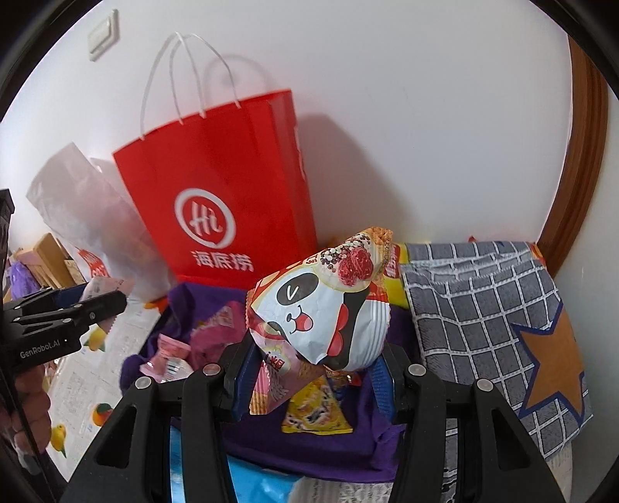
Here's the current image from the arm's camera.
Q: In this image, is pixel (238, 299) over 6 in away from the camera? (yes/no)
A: yes
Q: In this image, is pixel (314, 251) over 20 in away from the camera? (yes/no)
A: no
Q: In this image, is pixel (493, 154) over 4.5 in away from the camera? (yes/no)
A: yes
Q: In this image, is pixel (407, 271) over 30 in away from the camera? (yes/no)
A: no
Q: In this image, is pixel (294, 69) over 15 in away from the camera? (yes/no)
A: no
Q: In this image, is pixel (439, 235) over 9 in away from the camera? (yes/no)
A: yes
